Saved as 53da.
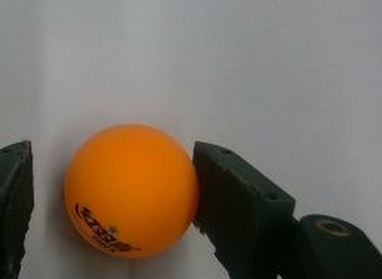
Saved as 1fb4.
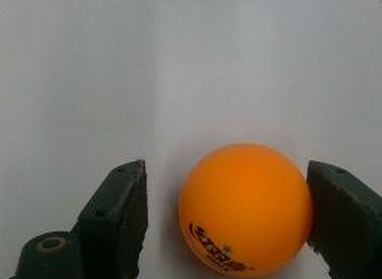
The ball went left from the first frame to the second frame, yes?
no
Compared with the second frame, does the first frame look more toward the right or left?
right
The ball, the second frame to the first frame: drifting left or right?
left
